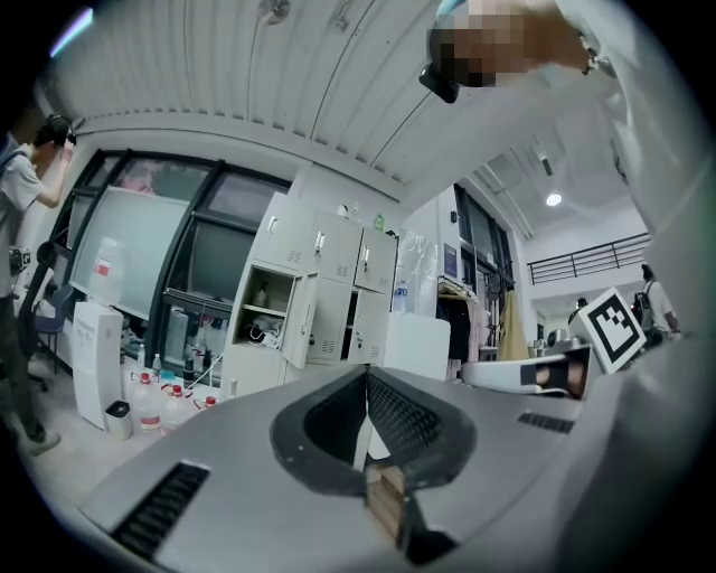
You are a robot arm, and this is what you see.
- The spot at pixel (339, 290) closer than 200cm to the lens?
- yep
